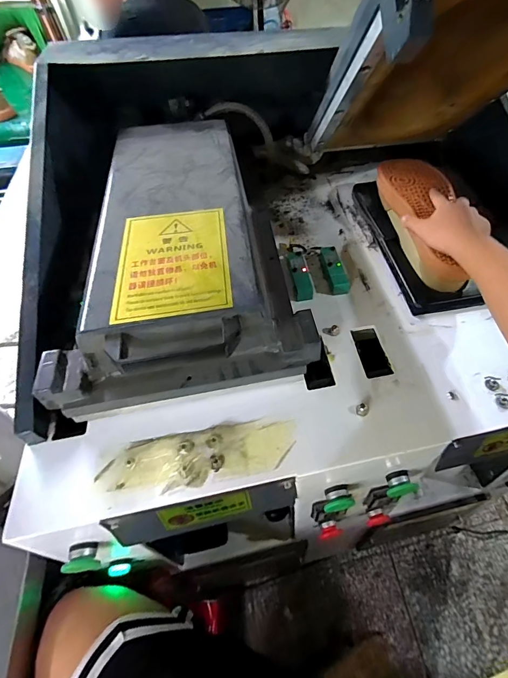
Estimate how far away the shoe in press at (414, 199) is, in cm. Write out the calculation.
Edges: (400, 159), (459, 291)
True size ≈ 24.1 cm
Size in the image = √((459 - 400)² + (291 - 159)²) = 145 px
Focal length ≈ 380 px
Distance = focal length · true size / size in the image = 380 · 24.1 / 145 = 63.2 cm
